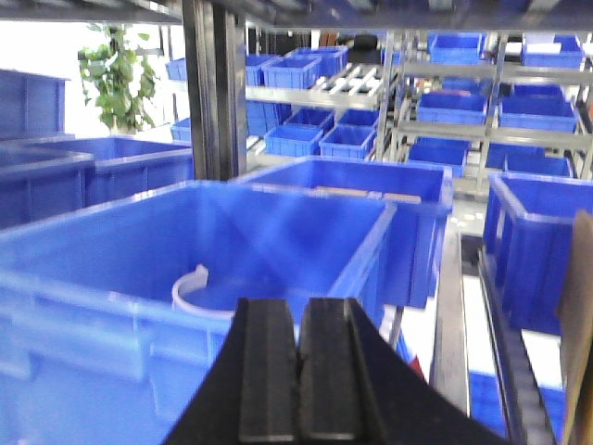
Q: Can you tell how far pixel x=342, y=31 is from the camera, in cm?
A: 94.2 centimetres
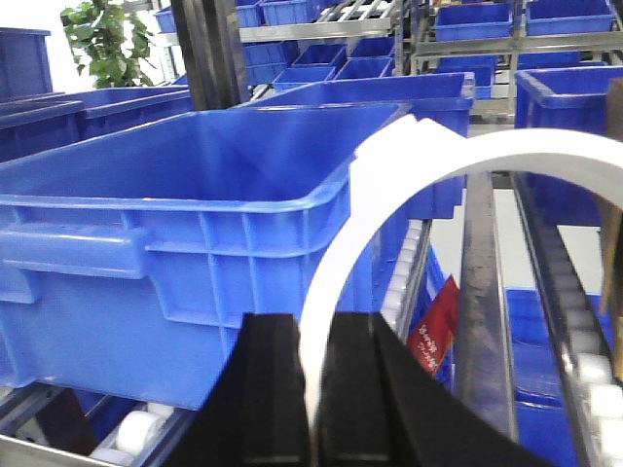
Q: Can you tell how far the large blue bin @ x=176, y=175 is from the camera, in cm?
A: 65.2 centimetres
